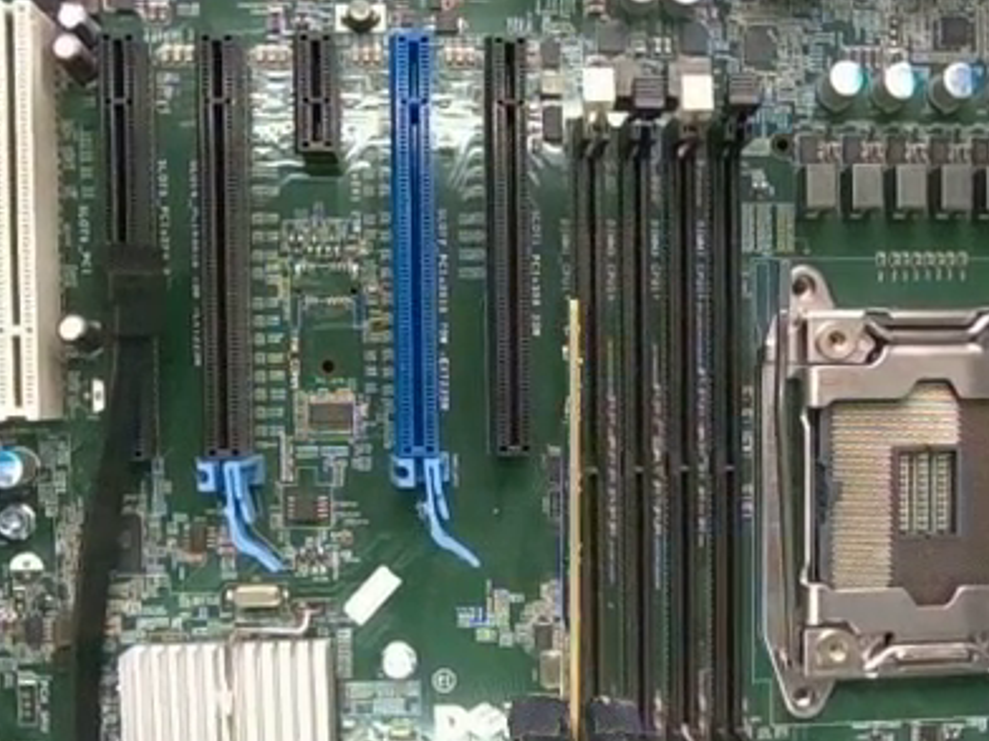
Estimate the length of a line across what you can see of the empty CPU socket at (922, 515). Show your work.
Physical size ≈ 8.3 cm
Edge pixels: (917, 311), (926, 673)
Apparent size = √((926 - 917)² + (673 - 311)²) = 362 px
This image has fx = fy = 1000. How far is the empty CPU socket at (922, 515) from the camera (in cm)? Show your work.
Depth = focal length · physical size / apparent size = 1000 · 8.3 / 362 = 22.9 cm
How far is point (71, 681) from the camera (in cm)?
21.1
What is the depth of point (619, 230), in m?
0.22
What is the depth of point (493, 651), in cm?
22.4
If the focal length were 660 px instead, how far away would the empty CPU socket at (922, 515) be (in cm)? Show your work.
Depth = focal length · physical size / apparent size = 660 · 8.3 / 362 = 15.1 cm
